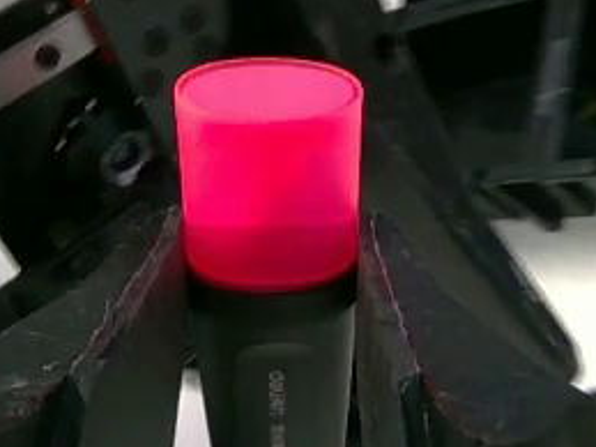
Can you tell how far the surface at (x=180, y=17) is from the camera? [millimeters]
Around 197 mm
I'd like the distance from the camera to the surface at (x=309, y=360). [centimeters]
Around 13.8 cm
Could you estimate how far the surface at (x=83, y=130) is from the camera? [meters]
Around 0.210 m
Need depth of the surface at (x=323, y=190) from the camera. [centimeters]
Around 12.3 cm
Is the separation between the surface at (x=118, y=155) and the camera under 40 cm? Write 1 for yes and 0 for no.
1
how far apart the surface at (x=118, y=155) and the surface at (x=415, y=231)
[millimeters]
Around 72 mm
